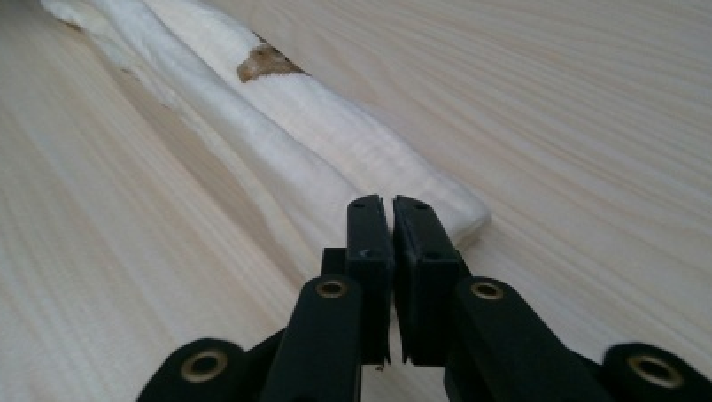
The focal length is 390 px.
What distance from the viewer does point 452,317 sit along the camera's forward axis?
7.0 centimetres

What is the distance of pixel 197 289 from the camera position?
0.14 m

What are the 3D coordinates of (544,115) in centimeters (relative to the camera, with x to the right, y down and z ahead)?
(8.9, -4.0, 18.3)

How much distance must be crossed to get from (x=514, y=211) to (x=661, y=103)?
10.3cm

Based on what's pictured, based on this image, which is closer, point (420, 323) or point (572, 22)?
point (420, 323)

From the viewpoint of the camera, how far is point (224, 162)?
169 millimetres

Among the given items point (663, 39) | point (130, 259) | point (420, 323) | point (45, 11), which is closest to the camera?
point (420, 323)

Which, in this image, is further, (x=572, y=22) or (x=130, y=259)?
(x=572, y=22)

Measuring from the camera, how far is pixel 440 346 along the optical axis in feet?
0.25

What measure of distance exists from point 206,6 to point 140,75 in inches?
2.01

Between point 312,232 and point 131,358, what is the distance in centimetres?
7.3

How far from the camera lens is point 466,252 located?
14.3cm

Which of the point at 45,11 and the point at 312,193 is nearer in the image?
the point at 312,193

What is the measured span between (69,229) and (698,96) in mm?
290

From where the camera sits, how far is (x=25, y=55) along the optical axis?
221 millimetres

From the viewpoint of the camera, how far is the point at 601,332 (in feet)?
0.42

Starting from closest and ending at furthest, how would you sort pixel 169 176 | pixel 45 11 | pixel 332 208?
pixel 332 208, pixel 169 176, pixel 45 11

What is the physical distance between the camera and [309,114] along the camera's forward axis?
16.0 cm

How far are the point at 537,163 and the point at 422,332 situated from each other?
0.12 meters

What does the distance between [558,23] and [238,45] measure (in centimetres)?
18.3

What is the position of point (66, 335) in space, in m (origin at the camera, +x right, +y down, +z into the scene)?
(-0.099, 0.046, 0.129)

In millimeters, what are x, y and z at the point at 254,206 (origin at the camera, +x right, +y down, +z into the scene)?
(-42, 2, 156)

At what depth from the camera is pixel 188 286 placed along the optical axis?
0.14 m
